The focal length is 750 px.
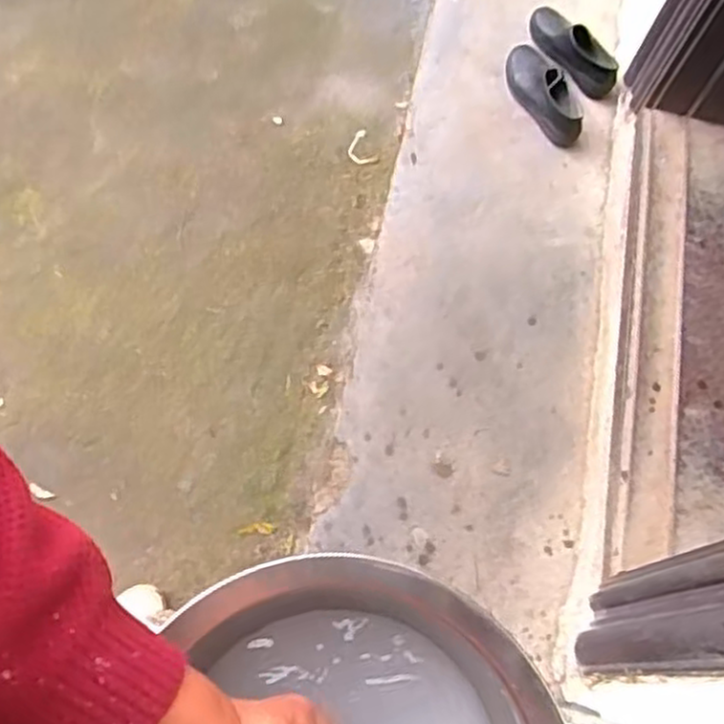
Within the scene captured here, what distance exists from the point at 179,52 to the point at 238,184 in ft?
1.191

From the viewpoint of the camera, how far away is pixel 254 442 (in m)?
1.292

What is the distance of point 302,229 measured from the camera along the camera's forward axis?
1.444m

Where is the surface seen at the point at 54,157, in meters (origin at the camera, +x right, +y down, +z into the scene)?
(-0.612, -0.407, 1.461)

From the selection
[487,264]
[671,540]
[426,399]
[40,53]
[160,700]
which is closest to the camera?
[160,700]

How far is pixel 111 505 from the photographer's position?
4.106 feet

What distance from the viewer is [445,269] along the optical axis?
1396 millimetres

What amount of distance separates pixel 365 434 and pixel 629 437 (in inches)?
16.27

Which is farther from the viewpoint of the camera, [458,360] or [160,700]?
[458,360]

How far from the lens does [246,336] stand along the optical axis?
1341 mm

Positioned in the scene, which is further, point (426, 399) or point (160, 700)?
point (426, 399)

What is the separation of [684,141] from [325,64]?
75.7cm

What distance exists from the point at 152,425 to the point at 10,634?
39.17 inches

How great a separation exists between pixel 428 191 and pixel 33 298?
0.764 metres

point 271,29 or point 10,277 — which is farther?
point 271,29

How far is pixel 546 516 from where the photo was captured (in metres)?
1.225

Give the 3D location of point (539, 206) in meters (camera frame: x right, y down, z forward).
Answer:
(0.347, -0.304, 1.461)

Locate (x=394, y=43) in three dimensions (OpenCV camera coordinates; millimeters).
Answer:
(73, -716, 1666)

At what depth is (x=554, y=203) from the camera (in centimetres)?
147.1

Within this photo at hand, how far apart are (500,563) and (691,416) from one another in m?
0.368

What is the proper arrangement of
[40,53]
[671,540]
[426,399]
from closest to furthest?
[671,540] < [426,399] < [40,53]

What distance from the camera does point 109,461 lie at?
1275mm

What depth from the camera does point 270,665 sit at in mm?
545
